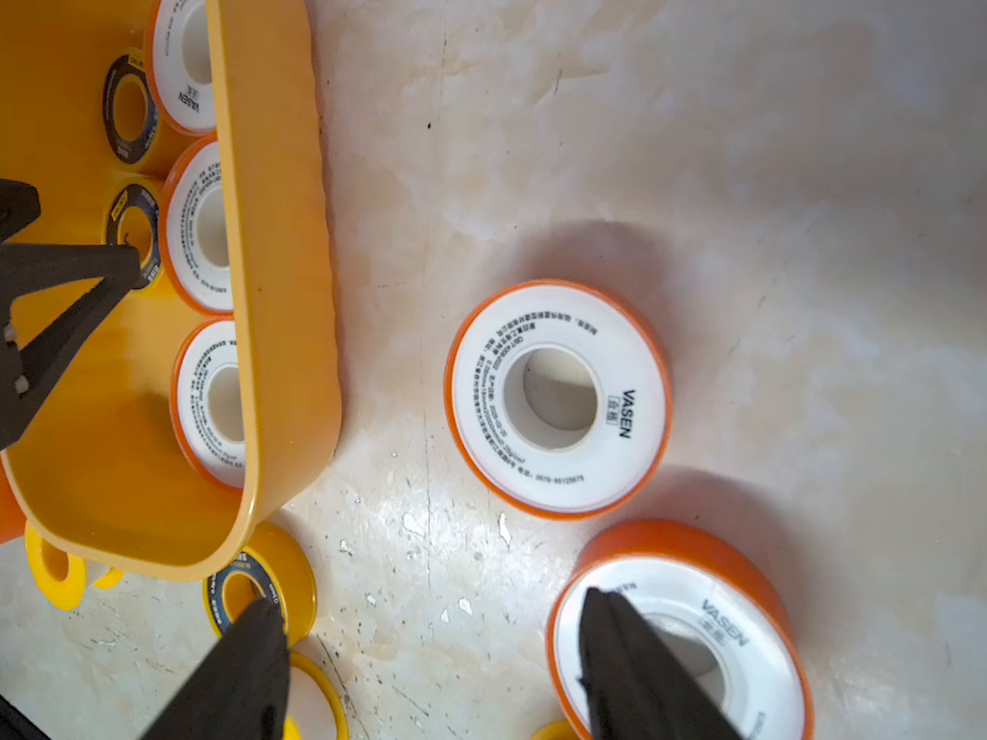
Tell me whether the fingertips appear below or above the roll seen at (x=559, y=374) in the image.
Below.
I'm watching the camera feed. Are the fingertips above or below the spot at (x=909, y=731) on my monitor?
Above.
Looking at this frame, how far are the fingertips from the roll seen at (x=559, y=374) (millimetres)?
113 mm.
